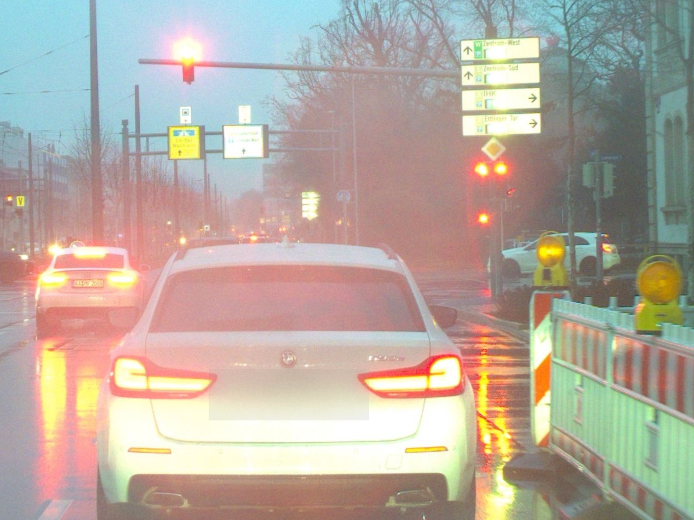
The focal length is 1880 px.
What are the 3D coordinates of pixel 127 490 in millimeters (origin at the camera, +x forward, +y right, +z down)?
(7923, -928, 970)

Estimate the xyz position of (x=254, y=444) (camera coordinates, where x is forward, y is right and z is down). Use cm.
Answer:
(799, -39, 78)

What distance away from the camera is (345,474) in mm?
7951

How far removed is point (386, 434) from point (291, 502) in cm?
50

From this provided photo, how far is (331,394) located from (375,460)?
34 cm

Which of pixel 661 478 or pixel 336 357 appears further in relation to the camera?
pixel 661 478

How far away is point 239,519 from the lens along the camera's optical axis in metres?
7.96

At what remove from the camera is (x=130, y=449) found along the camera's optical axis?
8017 millimetres

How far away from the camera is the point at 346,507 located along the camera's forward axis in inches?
315

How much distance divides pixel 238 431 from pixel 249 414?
0.08 meters

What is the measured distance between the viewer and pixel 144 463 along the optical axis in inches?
314

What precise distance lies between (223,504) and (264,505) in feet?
0.57

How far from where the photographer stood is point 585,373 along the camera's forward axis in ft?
39.8

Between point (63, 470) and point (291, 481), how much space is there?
970 mm

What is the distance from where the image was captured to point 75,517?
794cm

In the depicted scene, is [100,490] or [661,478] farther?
[661,478]

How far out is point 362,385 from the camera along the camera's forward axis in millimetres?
8014

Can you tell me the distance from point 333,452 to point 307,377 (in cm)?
33

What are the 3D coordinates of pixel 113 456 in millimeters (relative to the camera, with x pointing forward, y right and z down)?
(7946, -991, 832)

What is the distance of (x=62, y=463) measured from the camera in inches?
313

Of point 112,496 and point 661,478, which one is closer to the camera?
point 112,496
